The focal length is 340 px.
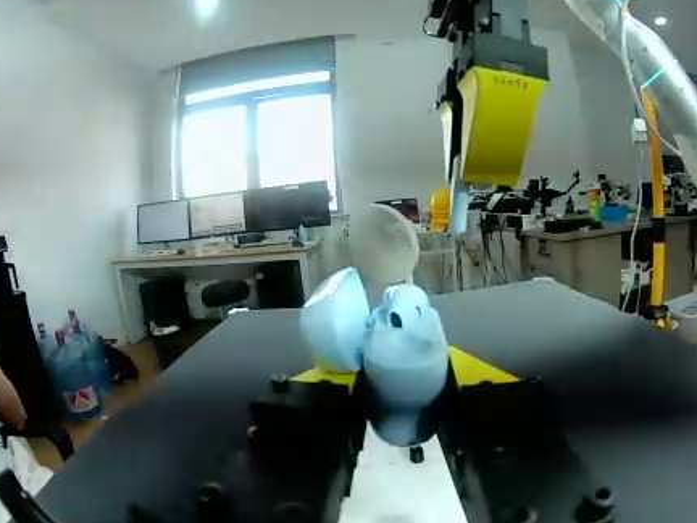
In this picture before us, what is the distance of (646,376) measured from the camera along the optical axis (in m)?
0.23

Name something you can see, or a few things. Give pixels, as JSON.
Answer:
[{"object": "open light-blue earbud case", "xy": [386, 323]}]

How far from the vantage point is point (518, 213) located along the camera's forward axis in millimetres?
1645

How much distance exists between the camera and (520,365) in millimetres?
333

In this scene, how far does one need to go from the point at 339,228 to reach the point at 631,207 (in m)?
2.17

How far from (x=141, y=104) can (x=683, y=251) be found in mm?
4375

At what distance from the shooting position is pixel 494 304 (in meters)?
0.56

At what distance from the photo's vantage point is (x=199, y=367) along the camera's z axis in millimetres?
433

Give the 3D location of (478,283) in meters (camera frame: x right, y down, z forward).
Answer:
(0.966, 0.178, 2.419)

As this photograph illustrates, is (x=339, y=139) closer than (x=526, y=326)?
No

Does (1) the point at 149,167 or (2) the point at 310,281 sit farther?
(1) the point at 149,167

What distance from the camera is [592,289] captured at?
4.196 ft

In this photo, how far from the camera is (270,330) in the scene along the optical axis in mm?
578

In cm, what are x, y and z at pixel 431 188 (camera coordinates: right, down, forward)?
(67.4, -59.8, 266.7)

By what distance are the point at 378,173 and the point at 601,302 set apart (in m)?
2.40

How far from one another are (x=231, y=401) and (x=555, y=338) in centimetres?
40.2

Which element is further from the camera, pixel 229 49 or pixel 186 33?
pixel 229 49

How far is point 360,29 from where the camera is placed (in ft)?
7.96
